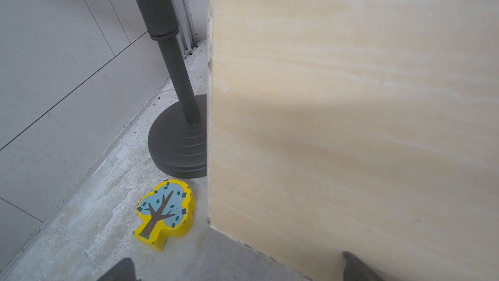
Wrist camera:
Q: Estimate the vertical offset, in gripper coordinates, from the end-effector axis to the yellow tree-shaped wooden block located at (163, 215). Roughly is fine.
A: 0.06 m down.
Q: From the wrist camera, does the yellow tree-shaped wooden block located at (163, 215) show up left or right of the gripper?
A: Left.
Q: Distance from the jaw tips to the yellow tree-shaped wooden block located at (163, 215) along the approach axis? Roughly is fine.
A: About 0.09 m.
